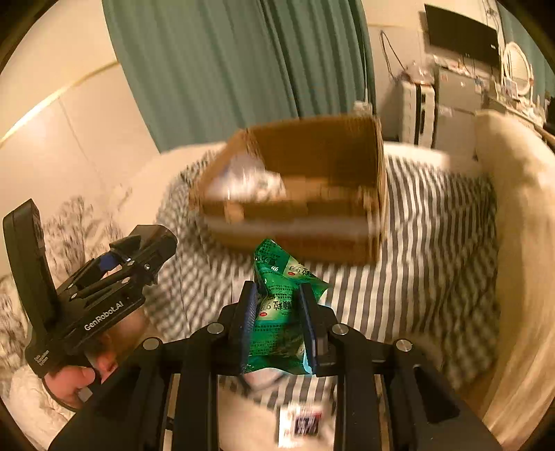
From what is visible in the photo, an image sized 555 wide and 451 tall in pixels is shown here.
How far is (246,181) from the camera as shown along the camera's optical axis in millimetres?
309

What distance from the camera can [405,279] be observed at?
0.863ft

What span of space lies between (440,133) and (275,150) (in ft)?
5.111

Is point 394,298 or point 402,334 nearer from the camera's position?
point 402,334

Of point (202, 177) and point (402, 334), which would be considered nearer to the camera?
point (402, 334)

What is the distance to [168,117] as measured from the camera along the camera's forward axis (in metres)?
0.867

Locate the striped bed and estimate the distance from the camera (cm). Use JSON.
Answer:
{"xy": [434, 226], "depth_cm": 29.0}

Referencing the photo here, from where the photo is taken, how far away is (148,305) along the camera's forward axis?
31.6cm

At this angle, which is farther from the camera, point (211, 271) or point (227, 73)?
point (227, 73)

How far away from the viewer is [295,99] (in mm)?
1812

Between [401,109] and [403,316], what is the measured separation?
1.606 meters

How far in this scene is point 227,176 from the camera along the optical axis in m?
0.282

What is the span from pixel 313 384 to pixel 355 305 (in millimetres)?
121

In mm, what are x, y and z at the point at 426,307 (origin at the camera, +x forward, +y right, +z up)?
(211, 190, -95)

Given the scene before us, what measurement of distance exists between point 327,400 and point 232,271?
0.247 metres

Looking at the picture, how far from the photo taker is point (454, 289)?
8.62 inches

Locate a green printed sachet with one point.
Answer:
[281, 305]

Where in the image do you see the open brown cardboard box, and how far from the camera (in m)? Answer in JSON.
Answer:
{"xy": [312, 173], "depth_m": 0.439}

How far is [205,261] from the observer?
0.372 m

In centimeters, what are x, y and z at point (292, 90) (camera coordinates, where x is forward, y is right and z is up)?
(174.6, 15.7, 139.3)
